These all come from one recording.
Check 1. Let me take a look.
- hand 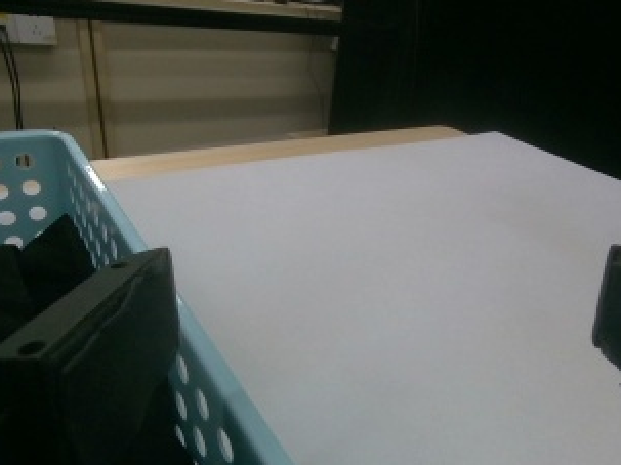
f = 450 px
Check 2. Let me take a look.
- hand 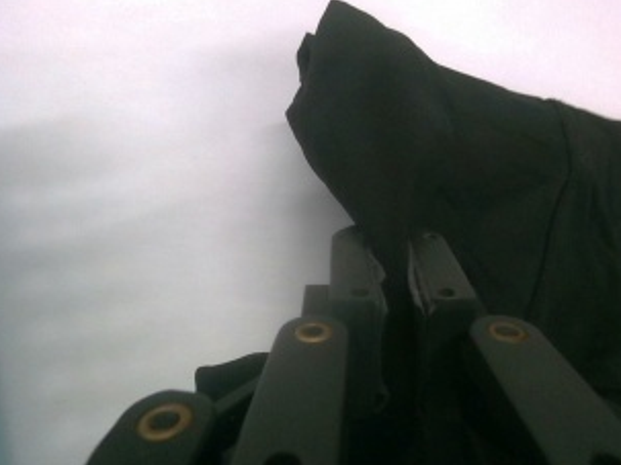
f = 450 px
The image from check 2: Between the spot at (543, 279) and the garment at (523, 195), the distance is 0.03 m.
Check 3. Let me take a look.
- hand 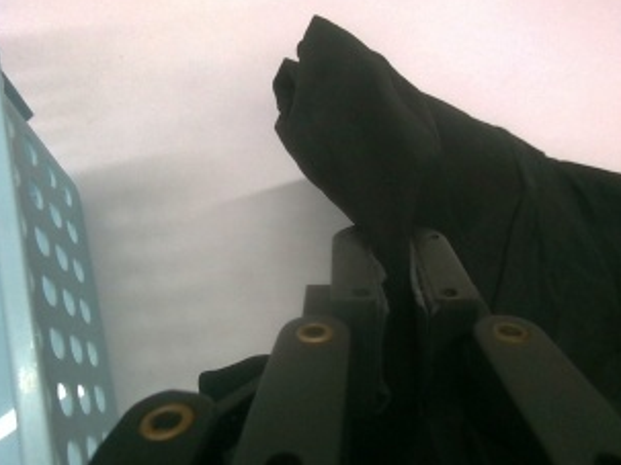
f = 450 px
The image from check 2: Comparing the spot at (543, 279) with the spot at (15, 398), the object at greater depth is the spot at (543, 279).
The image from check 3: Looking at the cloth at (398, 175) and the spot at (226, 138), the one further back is the spot at (226, 138).
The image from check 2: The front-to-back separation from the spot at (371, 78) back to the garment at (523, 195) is 0.05 m.
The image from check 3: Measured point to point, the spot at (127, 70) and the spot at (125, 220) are 0.07 m apart.
